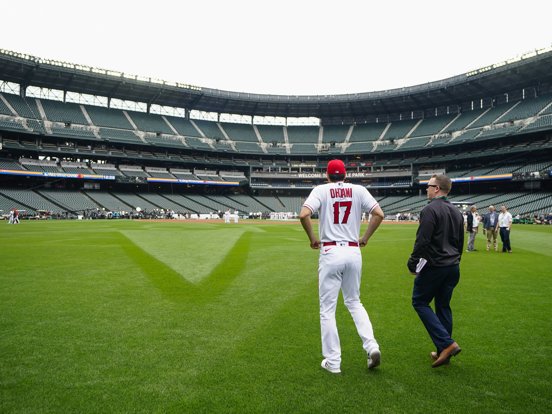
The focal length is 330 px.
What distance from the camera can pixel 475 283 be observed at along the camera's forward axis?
837 cm

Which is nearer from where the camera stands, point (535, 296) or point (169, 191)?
point (535, 296)

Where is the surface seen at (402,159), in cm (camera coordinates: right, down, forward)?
(2733, -1022, 7188)

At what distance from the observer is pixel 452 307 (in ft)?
20.5

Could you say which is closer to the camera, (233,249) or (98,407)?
(98,407)

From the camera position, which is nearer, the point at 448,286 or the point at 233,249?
the point at 448,286

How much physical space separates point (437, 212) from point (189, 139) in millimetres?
70692

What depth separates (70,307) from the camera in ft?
19.6

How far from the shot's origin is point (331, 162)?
13.5ft

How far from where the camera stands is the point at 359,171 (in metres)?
75.4

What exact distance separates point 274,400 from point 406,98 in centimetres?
7464

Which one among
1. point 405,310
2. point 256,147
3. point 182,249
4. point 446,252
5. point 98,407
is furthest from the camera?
point 256,147

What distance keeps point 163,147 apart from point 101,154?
11.8 metres

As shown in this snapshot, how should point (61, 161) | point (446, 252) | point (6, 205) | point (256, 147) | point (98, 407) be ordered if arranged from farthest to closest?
point (256, 147), point (61, 161), point (6, 205), point (446, 252), point (98, 407)

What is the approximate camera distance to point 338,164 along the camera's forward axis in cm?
423

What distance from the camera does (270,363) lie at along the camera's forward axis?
393 centimetres

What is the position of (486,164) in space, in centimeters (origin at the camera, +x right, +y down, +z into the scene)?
(3907, -794, 6178)

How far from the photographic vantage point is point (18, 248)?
544 inches

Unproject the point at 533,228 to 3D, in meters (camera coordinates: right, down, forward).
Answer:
(24.57, 2.06, 31.79)

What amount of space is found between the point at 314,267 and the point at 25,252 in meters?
11.0

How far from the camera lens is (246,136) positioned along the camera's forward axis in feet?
253

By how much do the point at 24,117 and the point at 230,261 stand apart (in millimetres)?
62243

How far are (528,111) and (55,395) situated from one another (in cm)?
7374
